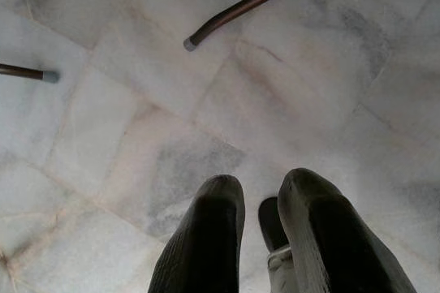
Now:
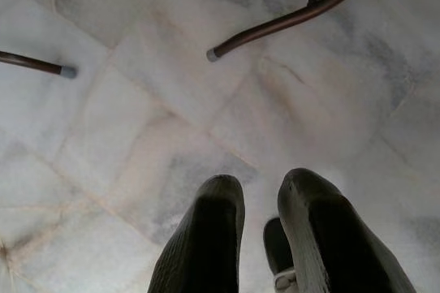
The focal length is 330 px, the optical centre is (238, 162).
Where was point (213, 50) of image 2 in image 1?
[189, 39]
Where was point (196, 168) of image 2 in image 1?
[185, 157]
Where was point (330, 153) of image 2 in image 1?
[316, 128]
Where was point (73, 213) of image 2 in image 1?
[68, 215]
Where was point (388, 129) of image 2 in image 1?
[371, 98]
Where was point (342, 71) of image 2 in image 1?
[319, 46]
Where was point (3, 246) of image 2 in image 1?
[3, 255]
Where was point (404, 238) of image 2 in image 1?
[398, 205]
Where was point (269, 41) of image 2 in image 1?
[244, 25]
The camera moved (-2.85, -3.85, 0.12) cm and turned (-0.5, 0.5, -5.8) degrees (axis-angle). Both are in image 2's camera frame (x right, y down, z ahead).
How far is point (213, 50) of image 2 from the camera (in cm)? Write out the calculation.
Same point in image 1: (189, 39)
Lens distortion: small
Corrected for the turn = (189, 39) rotated by (0.5, -0.5, 5.8) degrees = (199, 31)
Parallax in y = 31 - 50 = -19 px
Pixels from centre = 31 - 162 = -131 px
Depth = (focal length * move down - pixels from centre * move ahead) / parallax = (330 * (-3.85) - (-131) * 0.12) / (-19) = (-1270.5 - (-15.72)) / (-19) = -1254.78 / (-19) = 66.0 cm
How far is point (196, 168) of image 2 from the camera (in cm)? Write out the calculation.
Same point in image 1: (185, 157)
Lens distortion: small
Corrected for the turn = (185, 157) rotated by (0.5, -0.5, 5.8) degrees = (183, 149)
Parallax in y = 149 - 168 = -19 px
Pixels from centre = 149 - 162 = -13 px
Depth = (focal length * move down - pixels from centre * move ahead) / parallax = (330 * (-3.85) - (-13) * 0.12) / (-19) = (-1270.5 - (-1.56)) / (-19) = -1268.94 / (-19) = 66.8 cm
